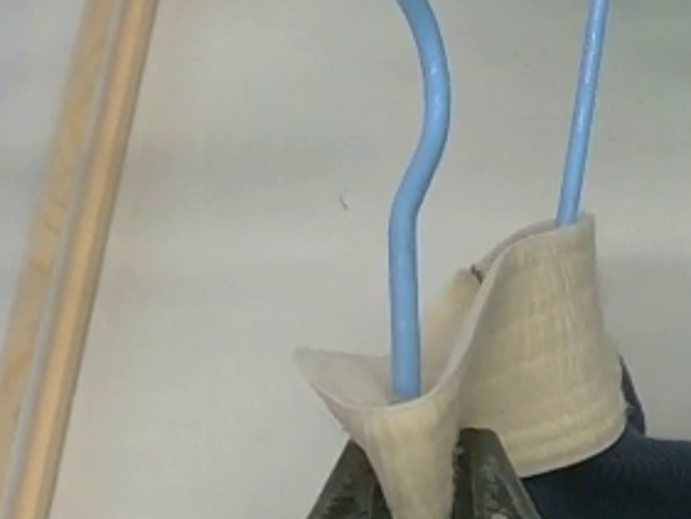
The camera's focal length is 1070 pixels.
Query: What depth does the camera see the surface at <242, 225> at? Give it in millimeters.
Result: approx. 563 mm
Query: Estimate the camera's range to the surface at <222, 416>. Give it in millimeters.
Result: approx. 528 mm
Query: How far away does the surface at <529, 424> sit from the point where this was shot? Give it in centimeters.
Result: approx. 16 cm
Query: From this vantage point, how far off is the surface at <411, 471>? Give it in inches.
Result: approx. 5 in
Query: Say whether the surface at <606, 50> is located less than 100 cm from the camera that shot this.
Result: yep
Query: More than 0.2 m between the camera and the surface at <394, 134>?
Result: yep
